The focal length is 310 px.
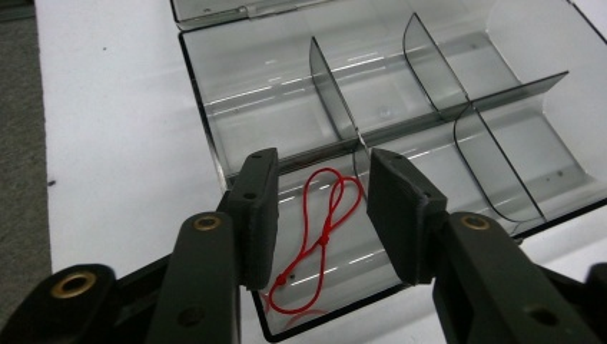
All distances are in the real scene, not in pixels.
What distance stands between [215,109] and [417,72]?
0.381 feet

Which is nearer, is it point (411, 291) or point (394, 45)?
point (411, 291)

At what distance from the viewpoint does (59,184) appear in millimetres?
151

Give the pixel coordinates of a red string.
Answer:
(321, 234)

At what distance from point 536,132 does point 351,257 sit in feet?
0.417

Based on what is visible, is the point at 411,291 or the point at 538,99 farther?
the point at 538,99

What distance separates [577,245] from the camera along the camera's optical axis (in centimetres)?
15.1

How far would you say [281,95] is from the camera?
172 millimetres

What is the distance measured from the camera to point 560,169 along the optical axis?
0.542ft

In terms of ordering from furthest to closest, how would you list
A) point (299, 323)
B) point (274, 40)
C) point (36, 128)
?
point (36, 128) > point (274, 40) > point (299, 323)

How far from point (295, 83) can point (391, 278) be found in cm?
11.3

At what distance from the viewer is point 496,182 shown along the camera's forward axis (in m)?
0.156

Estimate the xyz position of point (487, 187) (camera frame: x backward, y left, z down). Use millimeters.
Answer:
(-156, -93, 7)

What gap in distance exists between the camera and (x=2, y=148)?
87.6cm

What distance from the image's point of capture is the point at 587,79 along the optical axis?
0.151 metres

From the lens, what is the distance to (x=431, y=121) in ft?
0.538

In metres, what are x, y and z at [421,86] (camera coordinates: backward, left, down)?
(-0.178, -0.068, -0.049)

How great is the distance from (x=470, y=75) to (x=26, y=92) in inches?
48.75
